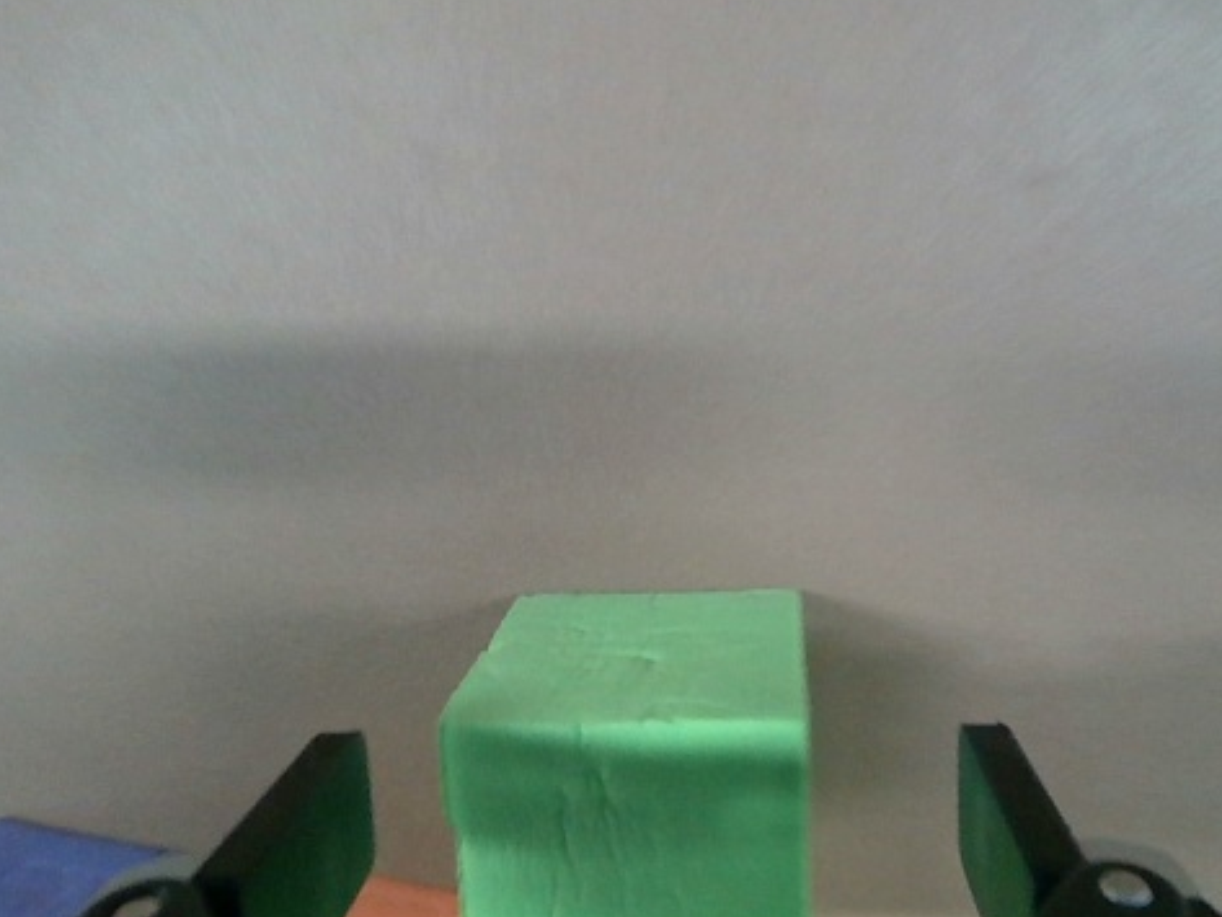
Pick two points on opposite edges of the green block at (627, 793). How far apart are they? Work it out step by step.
True size ~ 5.5 cm
Opposite edges: (446, 797), (808, 790)
Apparent size = sqrt((808 - 446)**2 + (797 - 790)**2) = 362 px
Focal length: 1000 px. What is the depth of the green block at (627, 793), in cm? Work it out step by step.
Depth = focal length * true size / apparent size = 1000 * 5.5 / 362 = 15.2 cm
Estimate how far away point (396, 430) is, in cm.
21.1
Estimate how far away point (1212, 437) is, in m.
0.202
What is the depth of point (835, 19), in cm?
19.6
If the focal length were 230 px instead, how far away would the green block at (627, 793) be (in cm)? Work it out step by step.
Depth = focal length * true size / apparent size = 230 * 5.5 / 362 = 3.5 cm
